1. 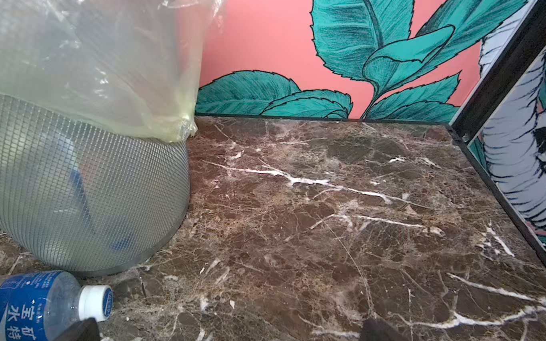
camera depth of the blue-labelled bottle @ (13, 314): 18.6 centimeters
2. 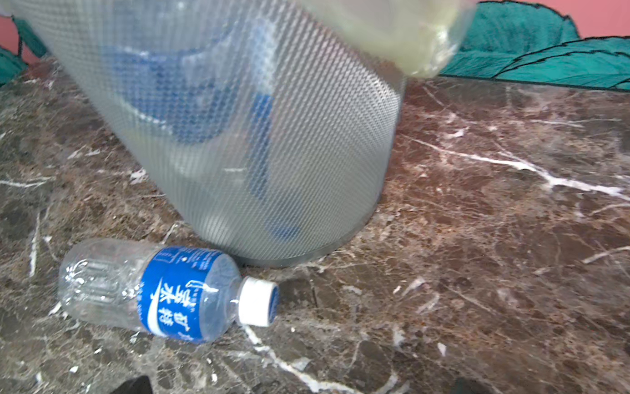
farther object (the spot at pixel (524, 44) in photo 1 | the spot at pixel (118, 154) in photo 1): the spot at pixel (524, 44) in photo 1
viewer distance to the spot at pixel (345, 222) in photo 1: 37.5 centimeters
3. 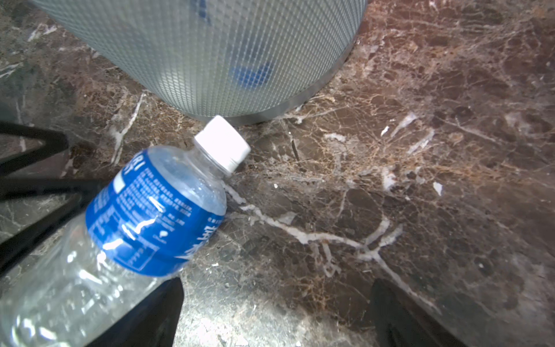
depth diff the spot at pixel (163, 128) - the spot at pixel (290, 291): 4.8 centimeters
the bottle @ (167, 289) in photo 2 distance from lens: 19.6 centimeters
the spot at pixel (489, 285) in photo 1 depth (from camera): 34.2 centimeters
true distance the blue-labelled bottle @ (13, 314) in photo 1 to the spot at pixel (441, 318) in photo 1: 40.6 centimeters
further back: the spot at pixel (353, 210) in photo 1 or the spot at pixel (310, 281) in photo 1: the spot at pixel (353, 210) in photo 1
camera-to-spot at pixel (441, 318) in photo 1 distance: 30.8 centimeters
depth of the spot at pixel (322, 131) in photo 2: 17.4 centimeters
